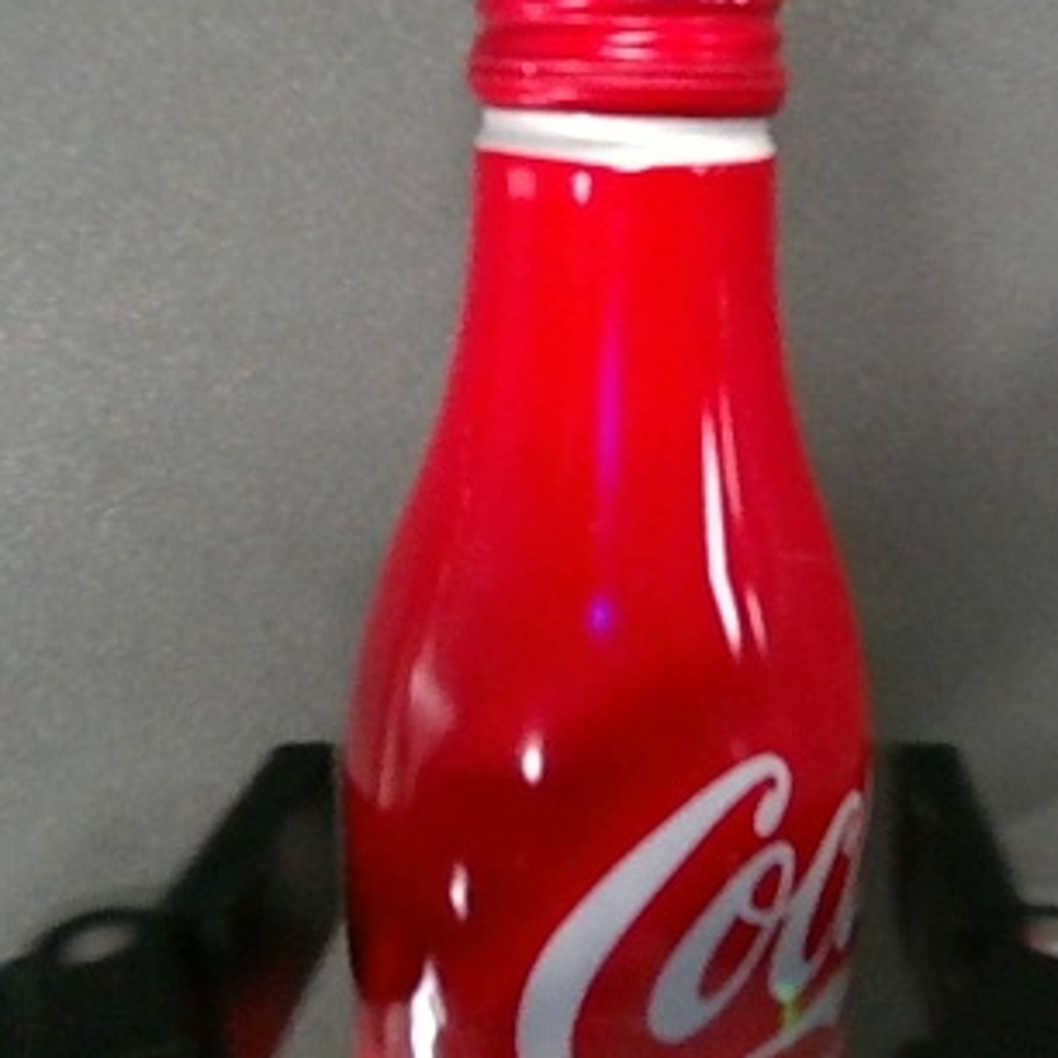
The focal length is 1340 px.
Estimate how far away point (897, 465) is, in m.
0.152
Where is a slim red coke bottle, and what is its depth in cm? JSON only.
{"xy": [610, 710], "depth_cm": 11.3}
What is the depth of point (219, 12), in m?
0.143
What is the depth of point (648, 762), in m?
0.114
